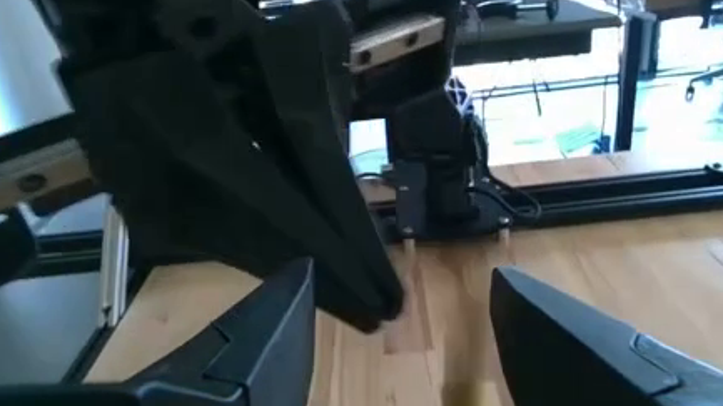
Prompt: Need depth of the spot at pixel (520, 42) from the camera. Don't use digits.
Response: thirty-seven inches

Prompt: Seen from the camera, which is farther off, the spot at pixel (495, 89) or the spot at pixel (513, 229)?
Response: the spot at pixel (495, 89)

Prompt: From the camera, how far is the spot at pixel (424, 137)? Don't use digits.
Response: twenty-two inches

Prompt: Kindly provide the distance between the spot at pixel (99, 137) and the spot at pixel (513, 229). Don't use digits.
Response: twenty-two inches

Prompt: Answer this for the image: the spot at pixel (99, 137) closer to the camera than the spot at pixel (49, 286)? (yes/no)
Response: yes

Prompt: What's the depth of the spot at pixel (685, 182) in this frame? Don't use digits.
Response: twenty-six inches

